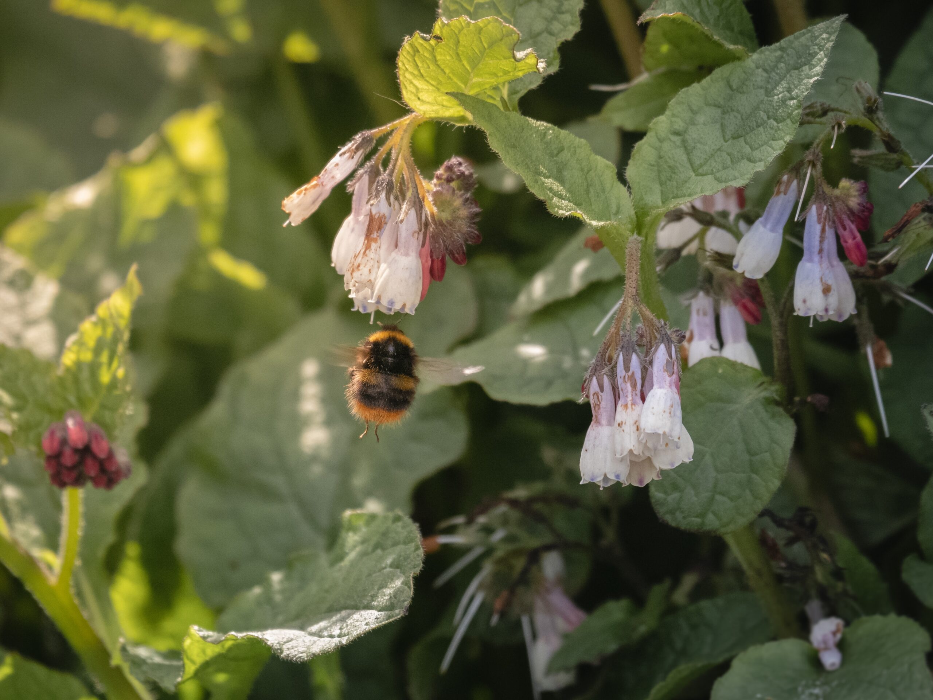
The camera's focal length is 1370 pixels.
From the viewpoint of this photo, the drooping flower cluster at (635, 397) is 20.8 centimetres away.
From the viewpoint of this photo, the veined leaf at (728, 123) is 21.4 centimetres away.
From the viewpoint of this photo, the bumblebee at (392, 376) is 27.0 centimetres away.
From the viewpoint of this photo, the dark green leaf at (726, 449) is 22.1 centimetres away.
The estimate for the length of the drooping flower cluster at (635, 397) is 3.7 centimetres.
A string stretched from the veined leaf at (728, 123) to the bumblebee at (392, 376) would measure 8.9 centimetres.
